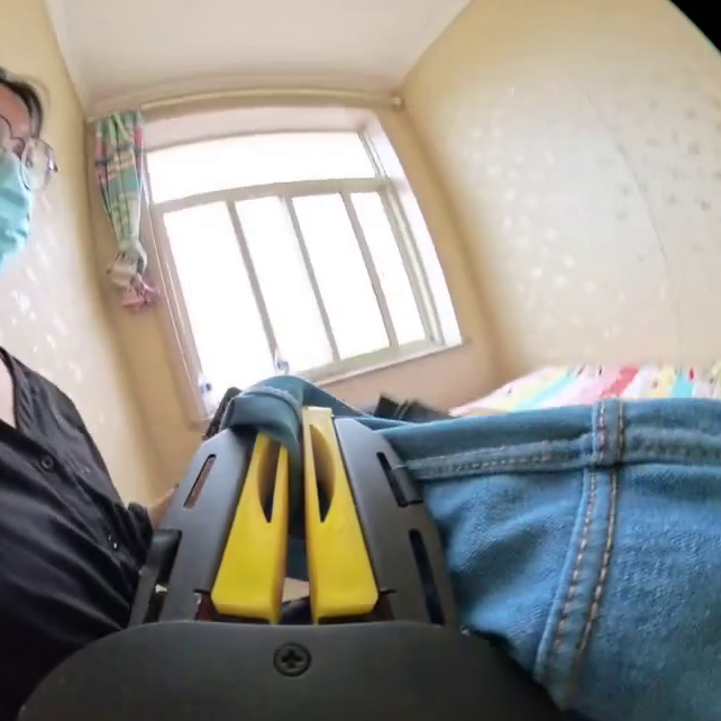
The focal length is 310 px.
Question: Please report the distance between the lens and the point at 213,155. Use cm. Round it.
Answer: 226 cm

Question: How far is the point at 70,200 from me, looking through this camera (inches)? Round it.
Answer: 46 in

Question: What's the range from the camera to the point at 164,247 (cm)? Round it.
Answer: 194 cm

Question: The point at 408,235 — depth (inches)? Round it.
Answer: 111 in

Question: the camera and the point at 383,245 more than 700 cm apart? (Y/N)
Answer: N

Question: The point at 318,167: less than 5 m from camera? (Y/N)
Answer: Y

